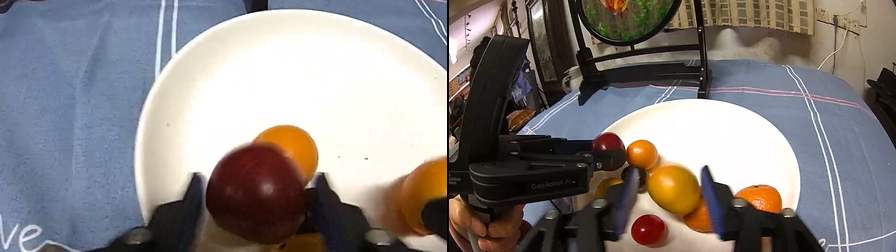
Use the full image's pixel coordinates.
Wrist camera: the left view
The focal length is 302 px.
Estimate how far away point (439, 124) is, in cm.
21.3
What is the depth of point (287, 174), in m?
0.11
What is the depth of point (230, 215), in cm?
10.5
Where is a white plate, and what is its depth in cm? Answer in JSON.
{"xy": [208, 86], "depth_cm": 19.5}
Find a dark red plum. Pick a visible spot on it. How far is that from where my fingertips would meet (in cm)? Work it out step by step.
Where the fingertips would meet: pixel (256, 180), depth ≈ 13.1 cm
Dark red plum: pixel (256, 201), depth ≈ 10.3 cm
Ahead = object depth − fingertip depth = 10.3 − 13.1 = -2.8 cm
Right of the fingertips ≈ 0.0 cm
Down from the fingertips ≈ 0.0 cm
Total distance = √(ahead² + right² + down²) = √((-2.8)² + 0.0² + 0.0²) = 2.8 cm
